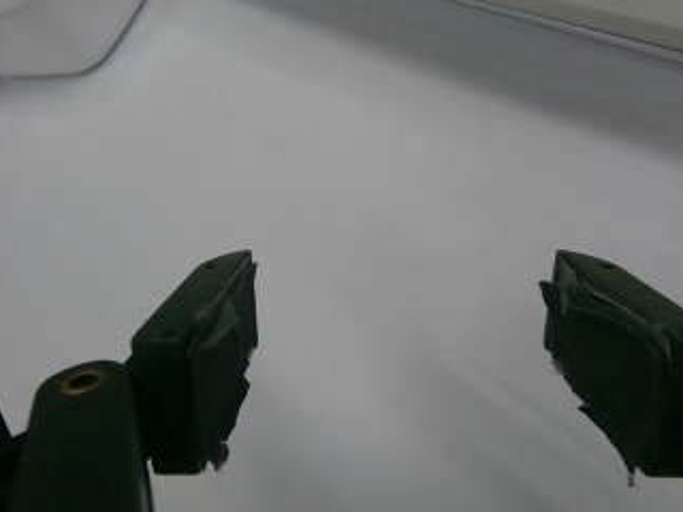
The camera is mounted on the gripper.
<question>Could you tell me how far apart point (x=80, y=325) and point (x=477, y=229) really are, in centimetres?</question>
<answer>18.9</answer>
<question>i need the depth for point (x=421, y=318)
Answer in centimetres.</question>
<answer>17.4</answer>
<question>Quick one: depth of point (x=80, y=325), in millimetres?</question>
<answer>226</answer>
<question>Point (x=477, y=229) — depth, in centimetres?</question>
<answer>18.3</answer>
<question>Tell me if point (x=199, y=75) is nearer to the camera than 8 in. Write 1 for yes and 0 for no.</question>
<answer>0</answer>
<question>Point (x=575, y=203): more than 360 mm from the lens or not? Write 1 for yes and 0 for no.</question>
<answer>0</answer>
